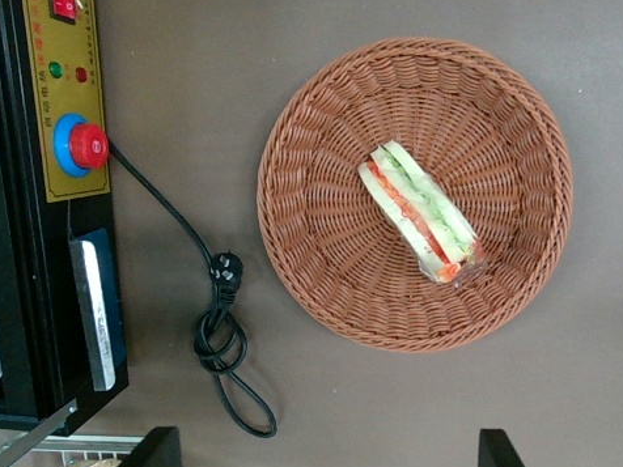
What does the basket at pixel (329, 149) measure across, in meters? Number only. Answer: 0.290
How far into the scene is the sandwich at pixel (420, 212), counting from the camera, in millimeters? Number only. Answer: 435
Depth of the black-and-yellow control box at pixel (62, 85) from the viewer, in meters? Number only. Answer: 0.450
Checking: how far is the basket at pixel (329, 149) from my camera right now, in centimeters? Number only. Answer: 50.8
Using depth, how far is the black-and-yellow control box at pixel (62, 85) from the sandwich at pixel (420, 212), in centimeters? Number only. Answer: 33.9
